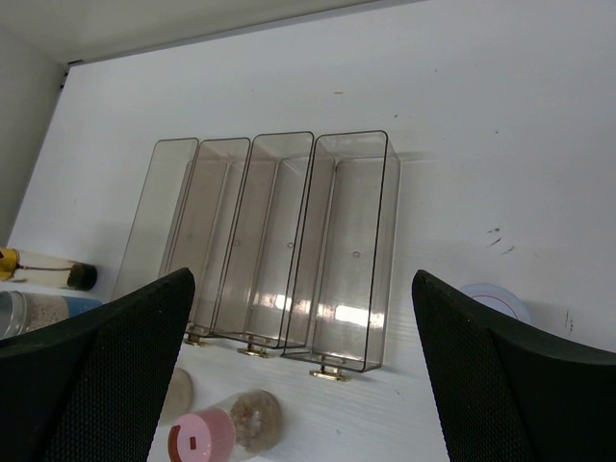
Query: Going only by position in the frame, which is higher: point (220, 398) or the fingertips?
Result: the fingertips
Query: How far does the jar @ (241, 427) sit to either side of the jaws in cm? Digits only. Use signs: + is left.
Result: 6.3
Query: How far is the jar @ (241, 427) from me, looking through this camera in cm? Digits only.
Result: 34.3
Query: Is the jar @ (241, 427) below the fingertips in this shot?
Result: yes
